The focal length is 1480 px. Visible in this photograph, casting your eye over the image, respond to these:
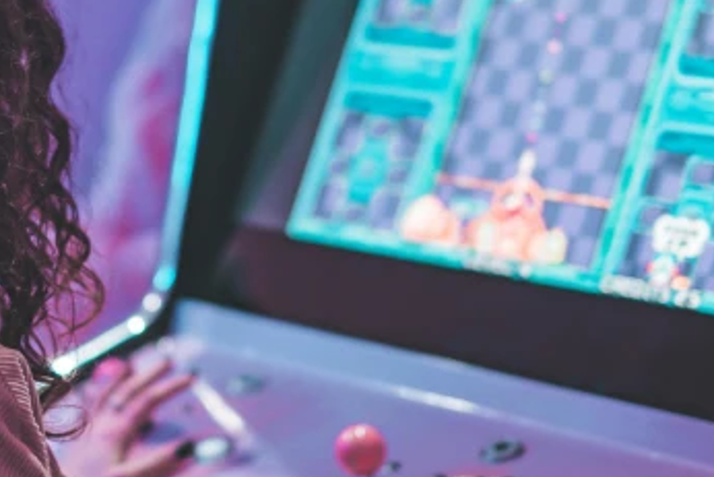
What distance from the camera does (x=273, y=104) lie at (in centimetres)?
171

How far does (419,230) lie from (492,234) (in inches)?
3.2

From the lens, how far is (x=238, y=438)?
150 cm

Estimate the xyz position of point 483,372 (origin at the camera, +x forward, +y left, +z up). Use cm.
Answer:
(150, -13, -13)

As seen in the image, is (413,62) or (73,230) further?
(413,62)

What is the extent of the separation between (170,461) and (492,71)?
0.53m

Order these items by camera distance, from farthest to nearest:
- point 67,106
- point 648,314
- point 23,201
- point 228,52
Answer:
point 67,106 > point 228,52 > point 648,314 > point 23,201

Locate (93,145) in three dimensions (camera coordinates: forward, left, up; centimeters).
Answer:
(234, 42, 15)

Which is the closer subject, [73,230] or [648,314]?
[73,230]

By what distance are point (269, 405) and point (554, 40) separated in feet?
1.59

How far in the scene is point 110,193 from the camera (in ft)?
7.54

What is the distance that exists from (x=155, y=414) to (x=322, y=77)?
0.42m

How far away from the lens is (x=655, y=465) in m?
1.37

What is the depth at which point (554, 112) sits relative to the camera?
5.03 feet

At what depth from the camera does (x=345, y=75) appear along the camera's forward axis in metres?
1.66

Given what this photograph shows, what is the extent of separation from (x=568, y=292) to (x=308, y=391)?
295 mm

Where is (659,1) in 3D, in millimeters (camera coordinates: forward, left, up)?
(1503, -305, 240)

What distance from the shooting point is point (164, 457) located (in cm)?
143

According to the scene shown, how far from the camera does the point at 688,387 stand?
139cm

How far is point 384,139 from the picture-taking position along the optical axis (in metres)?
1.62

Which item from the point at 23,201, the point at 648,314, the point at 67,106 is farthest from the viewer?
the point at 67,106

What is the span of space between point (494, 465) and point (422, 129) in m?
0.39
